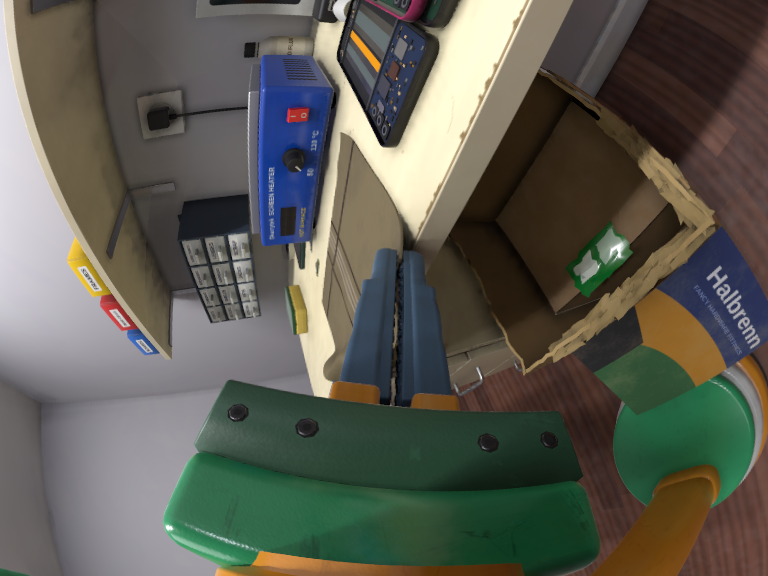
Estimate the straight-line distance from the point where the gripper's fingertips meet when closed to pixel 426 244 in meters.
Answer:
0.019

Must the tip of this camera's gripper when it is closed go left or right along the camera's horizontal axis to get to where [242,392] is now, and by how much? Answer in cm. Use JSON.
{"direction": "left", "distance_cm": 3.9}

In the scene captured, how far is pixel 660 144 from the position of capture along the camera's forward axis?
453 mm

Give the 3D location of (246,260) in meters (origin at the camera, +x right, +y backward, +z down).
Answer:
(-0.287, -0.589, -0.057)

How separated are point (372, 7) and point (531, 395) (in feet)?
3.794

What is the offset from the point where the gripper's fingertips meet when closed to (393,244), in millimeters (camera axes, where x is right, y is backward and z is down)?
(-2, -17, -13)

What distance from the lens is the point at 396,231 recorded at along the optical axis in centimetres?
17.6

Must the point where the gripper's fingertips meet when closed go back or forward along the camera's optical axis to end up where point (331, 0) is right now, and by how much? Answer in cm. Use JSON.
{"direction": "forward", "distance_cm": 4.2}

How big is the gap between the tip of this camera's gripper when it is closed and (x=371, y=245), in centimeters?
5.9

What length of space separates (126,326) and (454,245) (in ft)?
2.426

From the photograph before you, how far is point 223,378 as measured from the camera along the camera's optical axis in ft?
4.392

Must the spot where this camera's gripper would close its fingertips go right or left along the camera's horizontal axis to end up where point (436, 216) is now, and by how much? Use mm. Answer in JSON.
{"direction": "right", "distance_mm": 19}

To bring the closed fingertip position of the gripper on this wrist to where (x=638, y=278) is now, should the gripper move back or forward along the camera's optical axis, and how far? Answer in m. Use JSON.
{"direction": "forward", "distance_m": 0.106}

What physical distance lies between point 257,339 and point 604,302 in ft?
3.720

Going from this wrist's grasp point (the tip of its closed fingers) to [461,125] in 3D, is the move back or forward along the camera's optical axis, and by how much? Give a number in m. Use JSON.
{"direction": "back", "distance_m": 0.055}

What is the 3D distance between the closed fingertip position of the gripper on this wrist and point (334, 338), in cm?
23.3

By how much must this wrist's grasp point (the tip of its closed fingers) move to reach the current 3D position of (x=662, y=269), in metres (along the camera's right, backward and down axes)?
(0.307, -0.074, -0.007)

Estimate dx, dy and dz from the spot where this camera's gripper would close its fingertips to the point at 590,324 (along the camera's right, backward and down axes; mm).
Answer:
(270, -175, 63)

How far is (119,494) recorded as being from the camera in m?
0.883

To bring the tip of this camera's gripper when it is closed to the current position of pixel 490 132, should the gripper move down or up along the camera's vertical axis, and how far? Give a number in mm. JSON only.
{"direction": "up", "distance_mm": 53}
